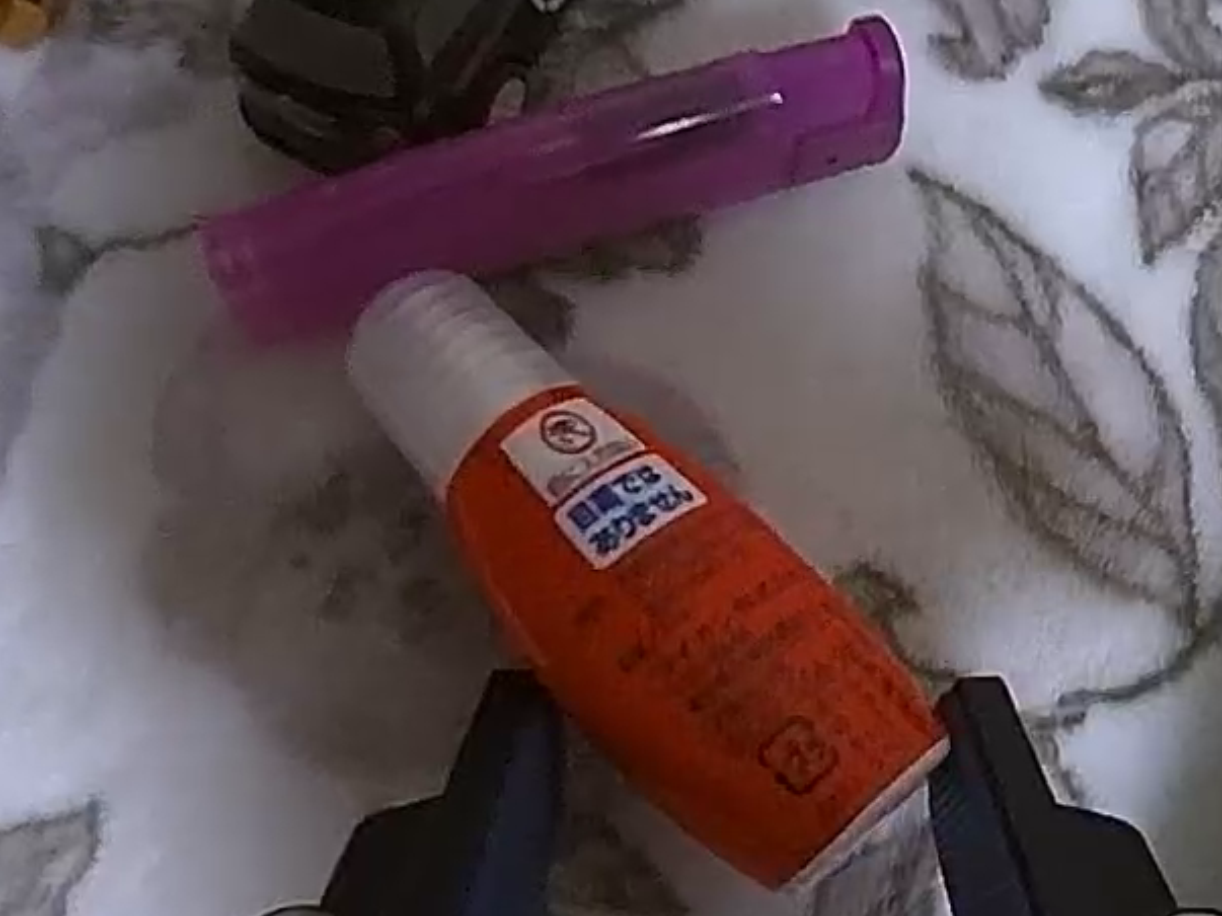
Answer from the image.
[request] The purple pen case at x=550, y=179 wider than 3 cm?
A. Yes B. No
[reply] B.
[request] Going from the purple pen case at x=550, y=179 to the orange glue bottle at x=661, y=574, what are the camera-frame left/right, up/down and forward/back distances?
A. right 1.4 cm; up 3.9 cm; back 2.5 cm B. right 1.4 cm; down 3.9 cm; back 2.5 cm
[reply] B.
